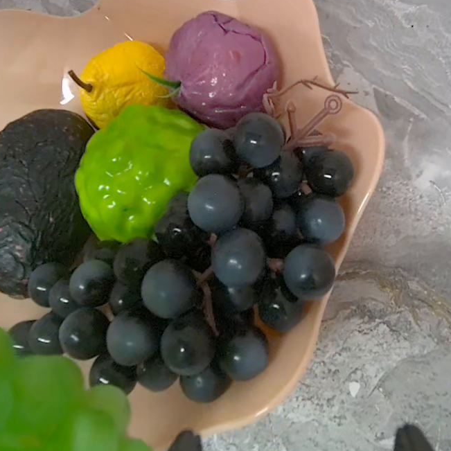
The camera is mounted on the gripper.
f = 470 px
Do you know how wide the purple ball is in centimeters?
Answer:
4.9
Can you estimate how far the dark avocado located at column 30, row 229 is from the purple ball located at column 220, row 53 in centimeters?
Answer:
11.5
